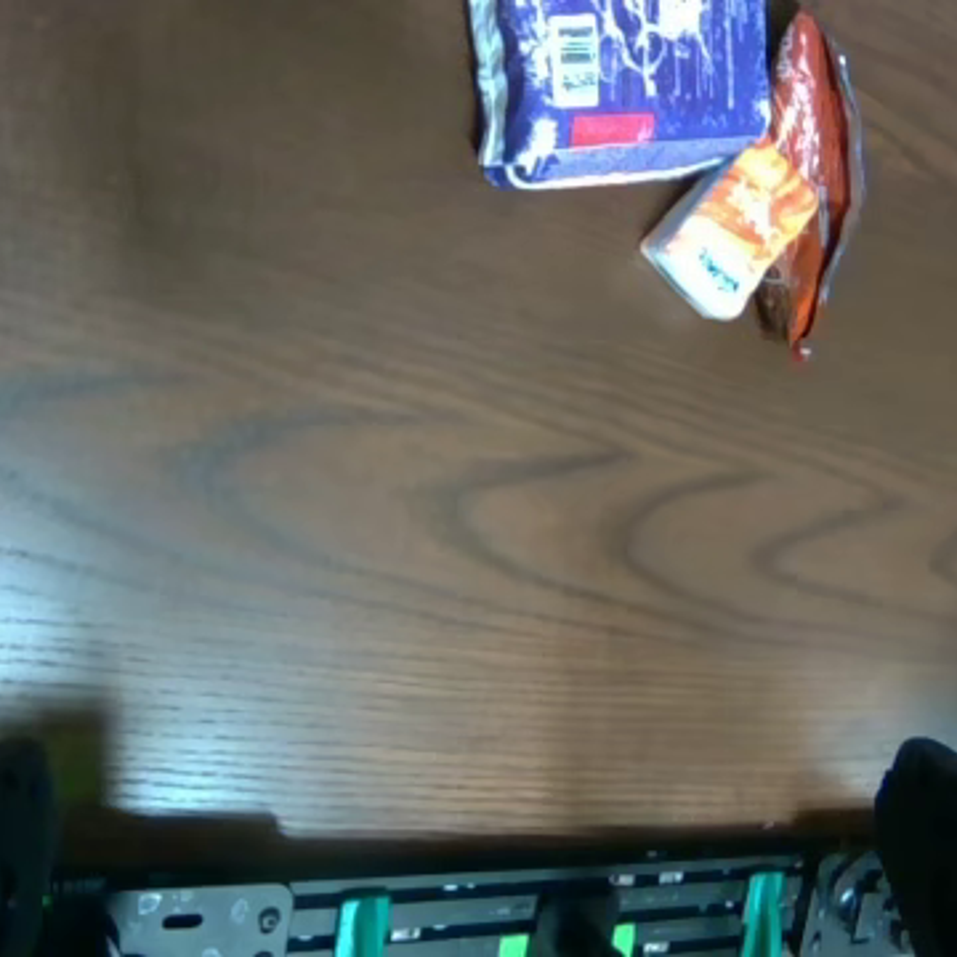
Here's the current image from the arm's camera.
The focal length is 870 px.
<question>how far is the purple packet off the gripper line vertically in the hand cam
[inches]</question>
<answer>2.5 in up.</answer>
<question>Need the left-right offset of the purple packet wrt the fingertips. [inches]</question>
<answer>2.6 in to the right.</answer>
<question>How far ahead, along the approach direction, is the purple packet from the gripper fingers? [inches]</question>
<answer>12.3 in.</answer>
